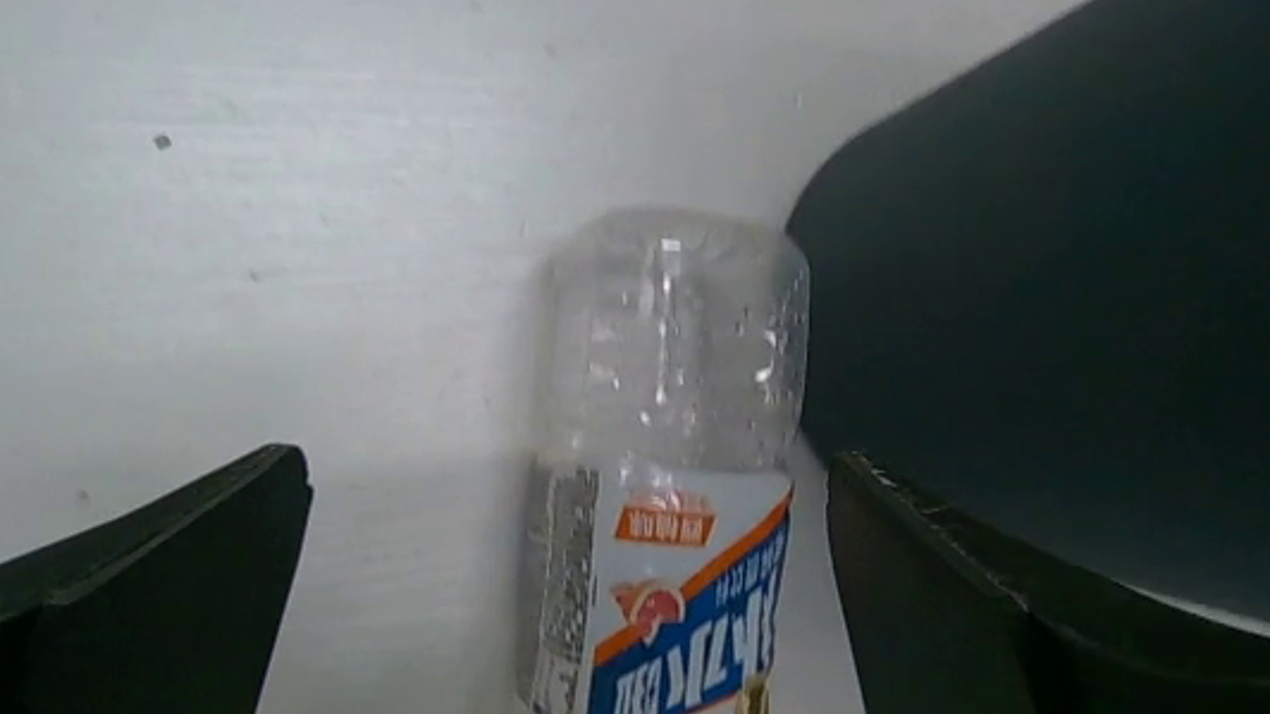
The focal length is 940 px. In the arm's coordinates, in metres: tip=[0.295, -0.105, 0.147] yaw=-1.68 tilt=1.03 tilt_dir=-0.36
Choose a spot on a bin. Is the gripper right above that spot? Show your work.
Bin: pixel (1116, 330)
Spot straight below the gripper: (403, 462)
Offset right in the picture: about 0.115 m
Offset up in the picture: about 0.028 m
Picture right, in the arm's axes = (cos(yaw), sin(yaw)) = (cos(-1.68), sin(-1.68)) = (-0.109, -0.994)
Picture up, in the arm's axes = (-sin(yaw), cos(yaw)) = (0.994, -0.109)
Move = offset right * picture right + offset up * picture up = 0.115 * (-0.109, -0.994) + 0.028 * (0.994, -0.109) = (0.015, -0.117) m
Target = tip + move = (0.295, -0.105) + (0.015, -0.117) = (0.310, -0.222) m
Distance to move = sqrt(0.015^2 + (-0.117)^2) = 0.118 m
Lined up (within 0.02 m)? 0.118 >= 0.02, so no
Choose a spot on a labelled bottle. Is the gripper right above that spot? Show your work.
Labelled bottle: pixel (657, 619)
Spot straight below the gripper: (403, 462)
Offset right in the picture: about 0.054 m
Offset up in the picture: about -0.039 m
Picture right, in the arm's axes = (cos(yaw), sin(yaw)) = (cos(-1.68), sin(-1.68)) = (-0.109, -0.994)
Picture up, in the arm's axes = (-sin(yaw), cos(yaw)) = (0.994, -0.109)
Move = offset right * picture right + offset up * picture up = 0.054 * (-0.109, -0.994) + (-0.039) * (0.994, -0.109) = (-0.045, -0.049) m
Target = tip + move = (0.295, -0.105) + (-0.045, -0.049) = (0.250, -0.154) m
Distance to move = sqrt((-0.045)^2 + (-0.049)^2) = 0.067 m
Lined up (within 0.02 m)? 0.067 >= 0.02, so no
